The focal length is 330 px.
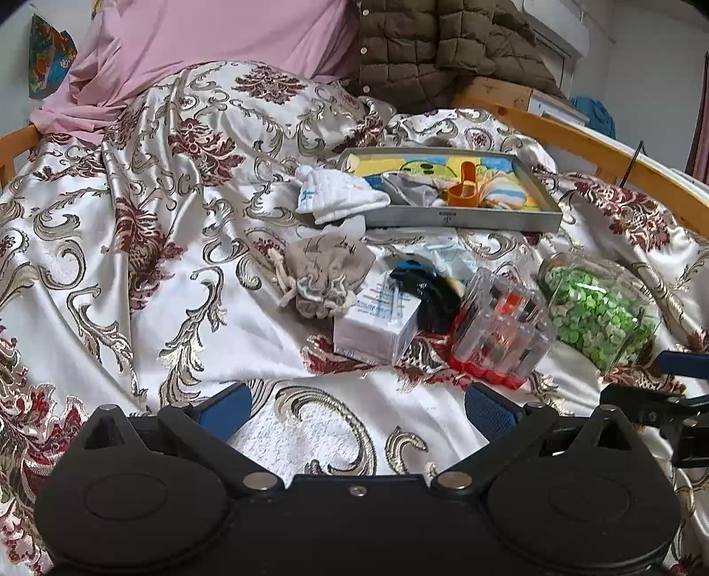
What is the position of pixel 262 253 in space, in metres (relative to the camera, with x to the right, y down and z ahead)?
(-0.098, -0.056, 0.329)

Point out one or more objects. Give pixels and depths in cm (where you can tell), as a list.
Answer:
- grey drawstring pouch [325,276]: 24.1 cm
- bed [132,265]
- tray [461,219]: 41.1 cm

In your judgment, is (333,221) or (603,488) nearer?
(603,488)

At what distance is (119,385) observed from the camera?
0.149 metres

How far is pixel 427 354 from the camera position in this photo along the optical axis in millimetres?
264

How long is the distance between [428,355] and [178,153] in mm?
438

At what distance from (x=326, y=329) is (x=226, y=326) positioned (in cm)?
7.9

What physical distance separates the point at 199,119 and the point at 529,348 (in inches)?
23.78

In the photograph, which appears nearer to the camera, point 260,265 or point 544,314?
point 544,314

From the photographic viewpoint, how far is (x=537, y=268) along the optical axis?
14.50 inches

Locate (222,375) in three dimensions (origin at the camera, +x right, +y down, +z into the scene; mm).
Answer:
(-93, 46, 211)

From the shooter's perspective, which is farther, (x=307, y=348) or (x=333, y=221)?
(x=333, y=221)

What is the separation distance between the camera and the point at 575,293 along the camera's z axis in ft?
0.910

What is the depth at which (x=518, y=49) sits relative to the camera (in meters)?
0.657

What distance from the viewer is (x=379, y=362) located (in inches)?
9.38

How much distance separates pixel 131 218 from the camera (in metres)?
0.240

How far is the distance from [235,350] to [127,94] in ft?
2.463

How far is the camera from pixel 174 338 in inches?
8.30
